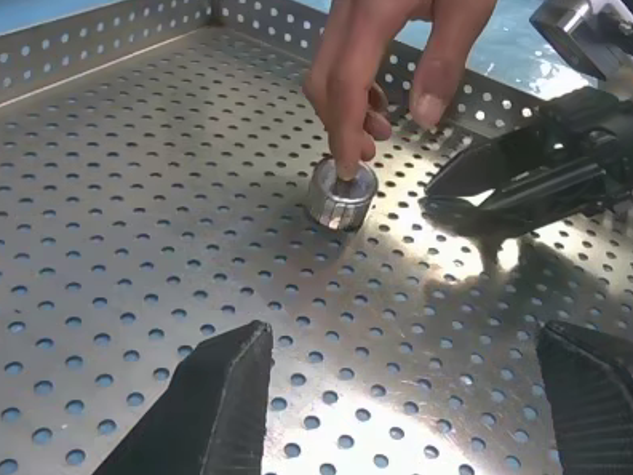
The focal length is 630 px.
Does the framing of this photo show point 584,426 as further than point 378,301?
No

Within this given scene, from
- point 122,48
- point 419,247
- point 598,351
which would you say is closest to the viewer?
point 598,351

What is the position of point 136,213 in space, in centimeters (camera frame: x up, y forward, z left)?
(1.1, 30.8, 8.7)

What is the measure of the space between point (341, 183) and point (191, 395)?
24.7 cm

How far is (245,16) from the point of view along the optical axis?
0.50 m

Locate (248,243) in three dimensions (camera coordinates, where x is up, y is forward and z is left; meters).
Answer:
(-0.003, 0.302, 0.032)

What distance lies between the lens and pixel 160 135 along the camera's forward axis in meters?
0.36

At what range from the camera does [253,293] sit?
10.88 inches

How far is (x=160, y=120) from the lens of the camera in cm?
37.7

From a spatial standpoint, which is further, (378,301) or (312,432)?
(378,301)

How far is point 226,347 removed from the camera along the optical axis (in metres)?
0.09

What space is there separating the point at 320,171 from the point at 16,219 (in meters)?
0.14

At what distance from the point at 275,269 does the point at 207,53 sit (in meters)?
0.23

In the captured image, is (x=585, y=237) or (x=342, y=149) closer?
(x=342, y=149)

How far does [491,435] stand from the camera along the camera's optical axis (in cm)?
23.3

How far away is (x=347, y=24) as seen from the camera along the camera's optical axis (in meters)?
0.28

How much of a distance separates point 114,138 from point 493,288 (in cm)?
22.0

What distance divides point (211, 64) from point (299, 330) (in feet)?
0.83

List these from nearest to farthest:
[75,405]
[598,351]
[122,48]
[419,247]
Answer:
[598,351]
[75,405]
[419,247]
[122,48]

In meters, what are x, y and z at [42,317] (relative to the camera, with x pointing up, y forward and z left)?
(-0.031, 0.244, 0.107)

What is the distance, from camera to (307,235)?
31.4 centimetres

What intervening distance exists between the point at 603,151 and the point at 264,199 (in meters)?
0.17

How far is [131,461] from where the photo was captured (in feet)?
0.22
